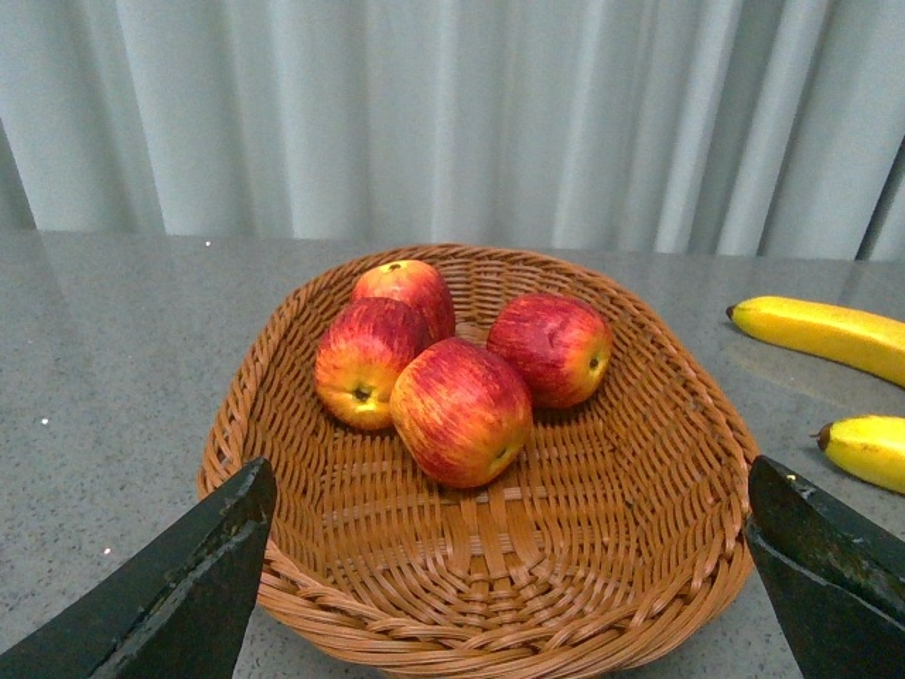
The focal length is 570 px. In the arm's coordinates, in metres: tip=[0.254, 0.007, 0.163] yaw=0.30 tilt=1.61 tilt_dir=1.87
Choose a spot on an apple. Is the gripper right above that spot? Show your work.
Apple: pixel (460, 403)
Where the gripper would land: below the image
Gap right in the image ~ -0.002 m
Gap up in the image ~ 0.138 m
Image right, in the arm's axes = (cos(yaw), sin(yaw)) = (cos(0.30), sin(0.30)) = (0.955, 0.296)
Image up, in the arm's axes = (-sin(yaw), cos(yaw)) = (-0.296, 0.955)
Move = gap right * image right + gap up * image up = -0.002 * (0.955, 0.296) + 0.138 * (-0.296, 0.955) = (-0.043, 0.131) m
Goal = tip + move = (0.254, 0.007) + (-0.043, 0.131) = (0.211, 0.138) m
Distance to move = sqrt((-0.043)**2 + 0.131**2) = 0.138 m
Lined up (within 0.02 m)? 0.138 >= 0.02, so no
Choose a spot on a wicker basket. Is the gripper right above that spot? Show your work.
Wicker basket: pixel (580, 566)
Where the gripper would land: below the image
Gap right in the image ~ 0.053 m
Gap up in the image ~ 0.096 m
Image right, in the arm's axes = (cos(yaw), sin(yaw)) = (cos(0.30), sin(0.30)) = (0.955, 0.296)
Image up, in the arm's axes = (-sin(yaw), cos(yaw)) = (-0.296, 0.955)
Move = gap right * image right + gap up * image up = 0.053 * (0.955, 0.296) + 0.096 * (-0.296, 0.955) = (0.022, 0.107) m
Goal = tip + move = (0.254, 0.007) + (0.022, 0.107) = (0.276, 0.114) m
Distance to move = sqrt(0.022**2 + 0.107**2) = 0.109 m
Lined up (within 0.02 m)? 0.109 >= 0.02, so no
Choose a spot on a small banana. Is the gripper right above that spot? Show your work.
Small banana: pixel (856, 338)
Where the gripper would land: below the image
Gap right in the image ~ 0.300 m
Gap up in the image ~ 0.296 m
Image right, in the arm's axes = (cos(yaw), sin(yaw)) = (cos(0.30), sin(0.30)) = (0.955, 0.296)
Image up, in the arm's axes = (-sin(yaw), cos(yaw)) = (-0.296, 0.955)
Move = gap right * image right + gap up * image up = 0.300 * (0.955, 0.296) + 0.296 * (-0.296, 0.955) = (0.199, 0.371) m
Goal = tip + move = (0.254, 0.007) + (0.199, 0.371) = (0.453, 0.378) m
Distance to move = sqrt(0.199**2 + 0.371**2) = 0.421 m
Lined up (within 0.02 m)? 0.421 >= 0.02, so no
